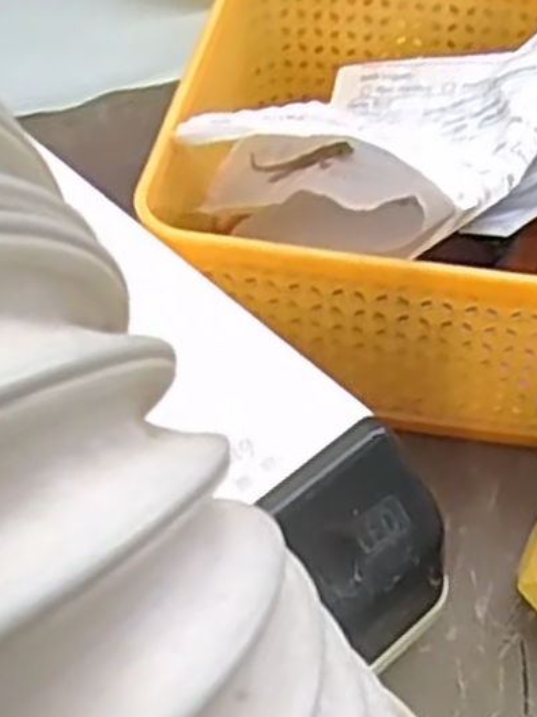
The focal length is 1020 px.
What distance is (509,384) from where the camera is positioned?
25.9cm

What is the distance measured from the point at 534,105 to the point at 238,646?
0.753 ft

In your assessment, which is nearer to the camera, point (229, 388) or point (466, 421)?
point (229, 388)

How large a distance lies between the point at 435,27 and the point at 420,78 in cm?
1.9

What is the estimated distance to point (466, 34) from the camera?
32.8 centimetres

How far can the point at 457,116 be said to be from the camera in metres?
0.29

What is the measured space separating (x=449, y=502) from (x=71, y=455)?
0.21 meters

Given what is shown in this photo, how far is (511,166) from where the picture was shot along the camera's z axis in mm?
253

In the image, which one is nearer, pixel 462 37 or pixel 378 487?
pixel 378 487

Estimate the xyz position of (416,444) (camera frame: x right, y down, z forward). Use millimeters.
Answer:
(41, 24, 281)

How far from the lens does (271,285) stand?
0.25 meters

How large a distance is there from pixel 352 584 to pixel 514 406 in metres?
0.09

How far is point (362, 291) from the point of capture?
246 millimetres

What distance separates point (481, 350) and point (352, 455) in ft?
0.23

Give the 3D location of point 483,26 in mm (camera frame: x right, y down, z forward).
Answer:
(67, -103, 325)

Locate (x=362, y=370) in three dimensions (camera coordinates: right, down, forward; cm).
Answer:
(2.5, 0.3, 26.5)

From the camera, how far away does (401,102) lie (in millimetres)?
320

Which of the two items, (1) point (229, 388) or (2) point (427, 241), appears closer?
(1) point (229, 388)

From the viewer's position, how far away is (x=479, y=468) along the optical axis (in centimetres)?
27.5

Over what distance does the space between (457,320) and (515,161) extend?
0.04m

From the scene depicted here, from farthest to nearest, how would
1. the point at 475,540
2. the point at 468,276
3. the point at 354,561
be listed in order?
the point at 475,540, the point at 468,276, the point at 354,561

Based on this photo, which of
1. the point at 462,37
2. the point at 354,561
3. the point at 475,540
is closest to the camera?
the point at 354,561

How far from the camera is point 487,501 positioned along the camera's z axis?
10.58 inches
